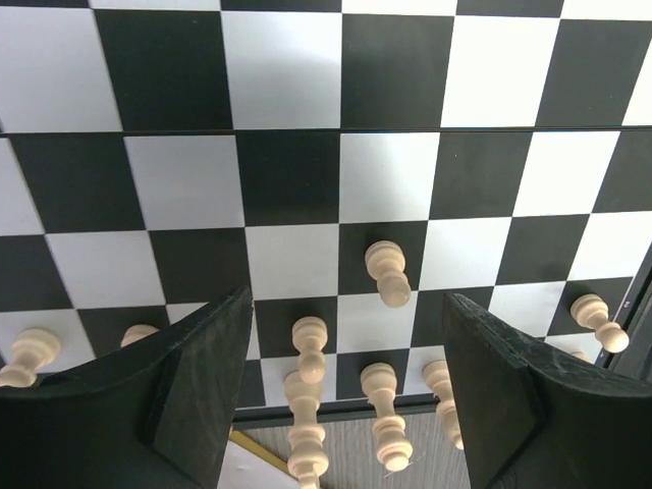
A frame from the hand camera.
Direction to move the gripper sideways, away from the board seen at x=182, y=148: right.
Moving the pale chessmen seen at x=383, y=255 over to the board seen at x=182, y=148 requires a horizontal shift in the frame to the left.
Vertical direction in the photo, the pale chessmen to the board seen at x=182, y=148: up.
